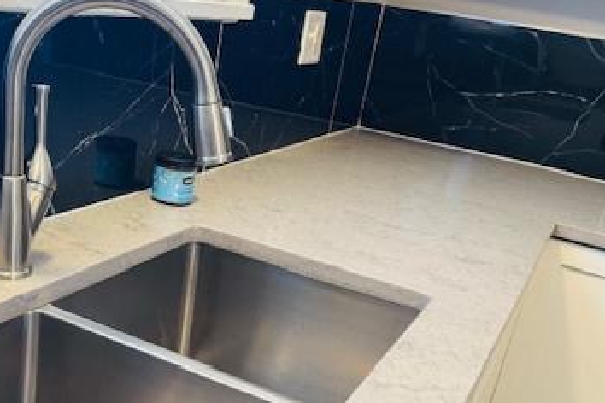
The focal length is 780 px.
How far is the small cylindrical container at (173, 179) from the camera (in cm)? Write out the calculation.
Endpoints: (174, 152), (174, 206)
Actual span ≈ 9.5 cm
Span in the image = 206 − 152 = 54 px
Depth = focal length × actual span / span in the image = 780 × 9.5 / 54 = 137.2 cm
